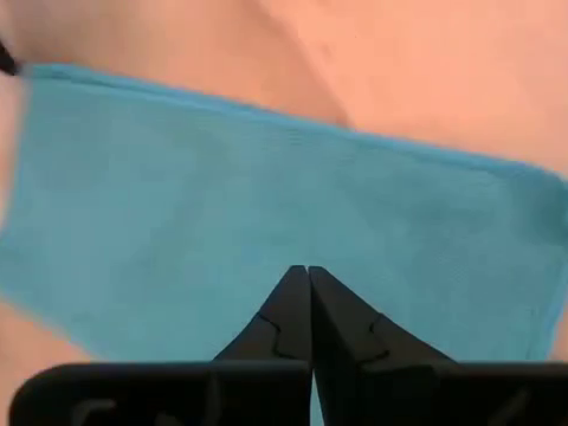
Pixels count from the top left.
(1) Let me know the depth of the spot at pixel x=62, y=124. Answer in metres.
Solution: 0.229
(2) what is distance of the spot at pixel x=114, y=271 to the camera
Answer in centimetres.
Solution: 20.9
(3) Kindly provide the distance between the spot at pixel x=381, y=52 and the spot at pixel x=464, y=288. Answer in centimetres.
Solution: 9.8
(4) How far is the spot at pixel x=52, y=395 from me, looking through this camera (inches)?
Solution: 1.4
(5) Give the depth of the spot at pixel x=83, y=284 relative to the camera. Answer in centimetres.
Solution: 21.9
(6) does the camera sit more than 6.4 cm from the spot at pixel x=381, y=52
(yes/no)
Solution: Yes
